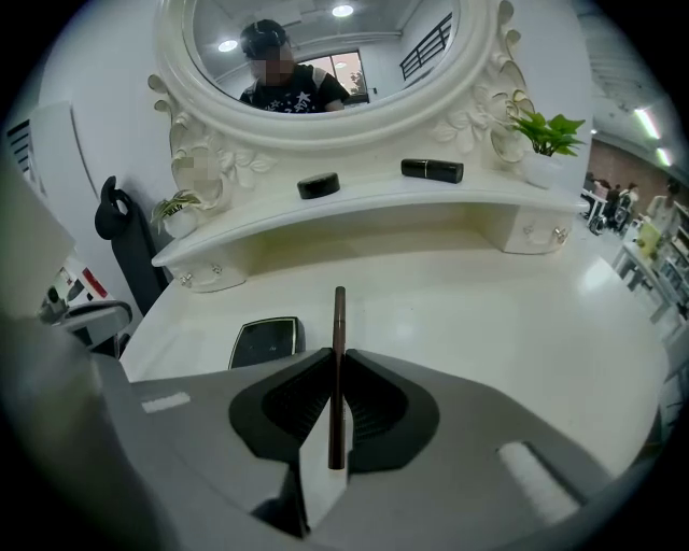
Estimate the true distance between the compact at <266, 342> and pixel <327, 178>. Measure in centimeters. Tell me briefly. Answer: From the compact at <266, 342> to pixel <327, 178> it is 17.4 centimeters.
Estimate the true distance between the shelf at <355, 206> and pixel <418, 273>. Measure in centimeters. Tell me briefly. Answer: From the shelf at <355, 206> to pixel <418, 273> it is 10.5 centimeters.
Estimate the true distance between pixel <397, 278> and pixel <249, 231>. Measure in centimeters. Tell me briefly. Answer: From pixel <397, 278> to pixel <249, 231> it is 17.3 centimeters.
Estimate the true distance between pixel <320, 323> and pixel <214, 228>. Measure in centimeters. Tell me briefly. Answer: From pixel <320, 323> to pixel <214, 228> it is 19.1 centimeters.
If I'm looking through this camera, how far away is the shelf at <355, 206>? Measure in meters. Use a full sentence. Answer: From where the picture was taken, the shelf at <355, 206> is about 0.146 meters away.
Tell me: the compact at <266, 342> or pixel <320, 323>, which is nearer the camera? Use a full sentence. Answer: Of the compact at <266, 342> and pixel <320, 323>, the one in front from the camera's view is the compact at <266, 342>.
